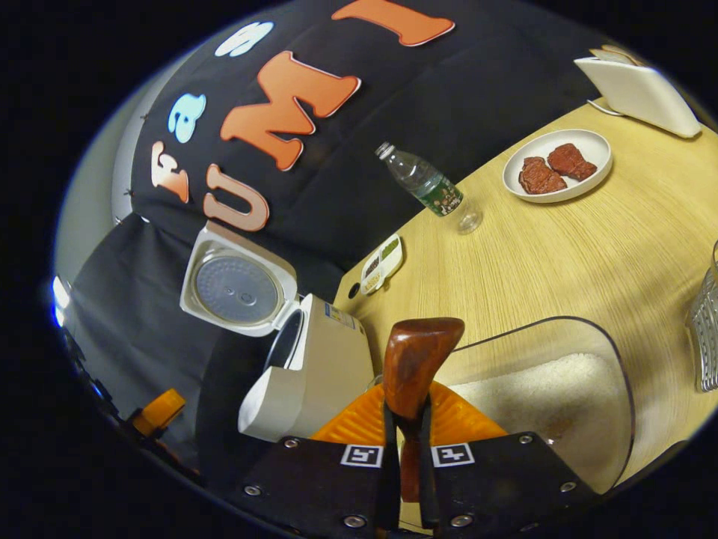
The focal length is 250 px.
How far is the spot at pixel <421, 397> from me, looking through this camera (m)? 0.094
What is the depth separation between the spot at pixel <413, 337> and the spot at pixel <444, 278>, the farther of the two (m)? 0.299
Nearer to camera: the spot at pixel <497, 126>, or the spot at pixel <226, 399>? spot at pixel <497, 126>
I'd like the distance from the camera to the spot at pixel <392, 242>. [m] 0.635
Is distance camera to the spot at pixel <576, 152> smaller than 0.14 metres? No.
